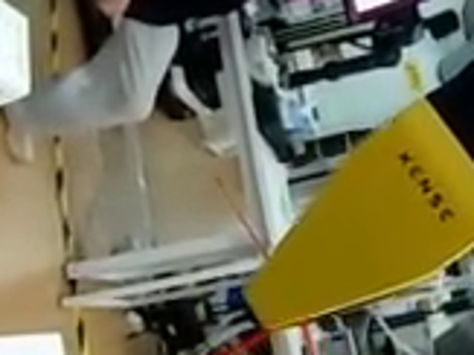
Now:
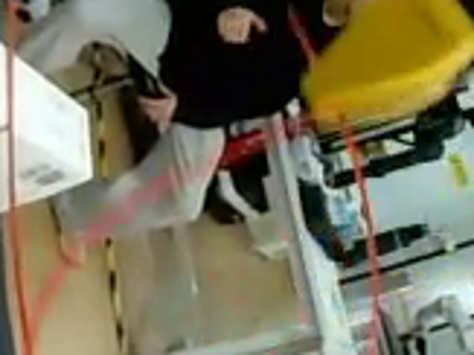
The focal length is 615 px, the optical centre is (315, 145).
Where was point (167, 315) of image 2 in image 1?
[115, 213]
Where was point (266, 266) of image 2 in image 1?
[216, 162]
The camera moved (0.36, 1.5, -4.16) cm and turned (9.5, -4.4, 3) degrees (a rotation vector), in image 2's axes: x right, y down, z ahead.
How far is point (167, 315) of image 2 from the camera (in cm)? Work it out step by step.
Match in image 1: (115, 213)
Lens distortion: too large to triangulate
Estimated depth ≈ 242.9 cm
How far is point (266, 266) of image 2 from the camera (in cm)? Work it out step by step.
Match in image 1: (216, 162)
Lens distortion: small
With the camera's turn undone = (216, 162) rotated by (-9.5, 4.4, -3) degrees = (266, 269)
Shift in y = 269 - 266 = 3 px, too small to triangulate
Estimated depth ≈ 419.5 cm
